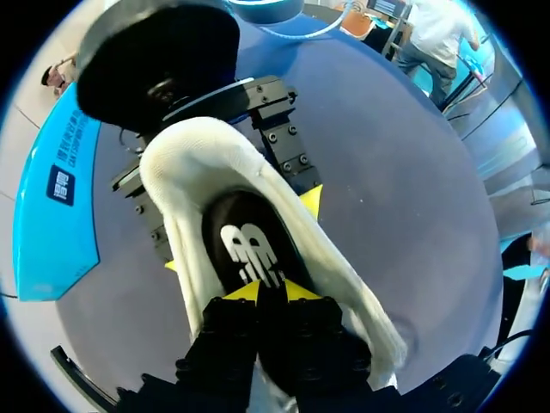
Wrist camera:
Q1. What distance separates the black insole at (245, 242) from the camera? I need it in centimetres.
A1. 12 centimetres

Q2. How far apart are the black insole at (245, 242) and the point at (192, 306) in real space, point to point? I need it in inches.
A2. 2 inches

